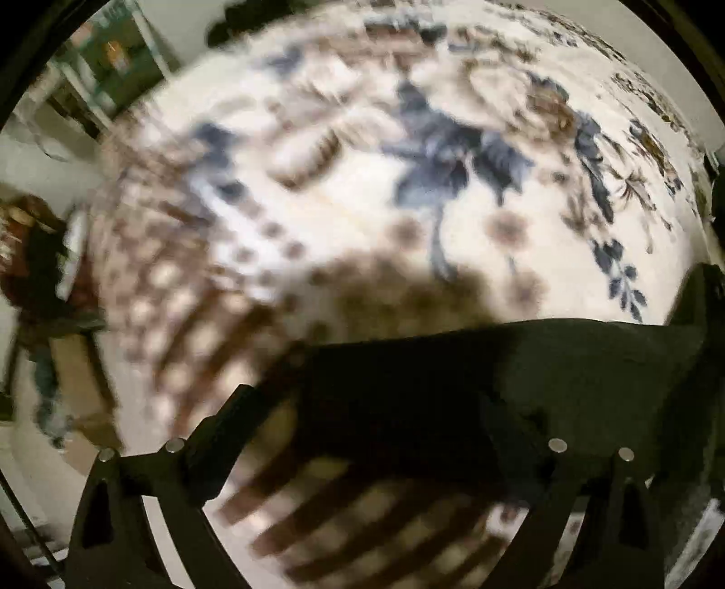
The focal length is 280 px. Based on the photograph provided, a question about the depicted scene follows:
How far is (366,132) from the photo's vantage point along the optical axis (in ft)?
0.482

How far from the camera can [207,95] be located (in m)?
0.162

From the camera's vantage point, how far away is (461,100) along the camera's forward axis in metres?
0.153

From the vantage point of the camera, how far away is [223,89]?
16.5cm

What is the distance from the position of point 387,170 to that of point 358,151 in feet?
0.074

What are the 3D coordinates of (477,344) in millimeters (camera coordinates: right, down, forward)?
(48, 17, 112)

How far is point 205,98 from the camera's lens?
16.2cm

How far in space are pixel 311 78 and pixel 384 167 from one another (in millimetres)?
119

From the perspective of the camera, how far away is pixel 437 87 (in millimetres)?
157

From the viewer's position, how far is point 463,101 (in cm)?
15.2

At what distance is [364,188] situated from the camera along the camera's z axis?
13.8 centimetres

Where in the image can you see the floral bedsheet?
(362, 204)

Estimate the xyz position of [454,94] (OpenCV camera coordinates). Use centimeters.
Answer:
(6.6, -15.9, 15.4)
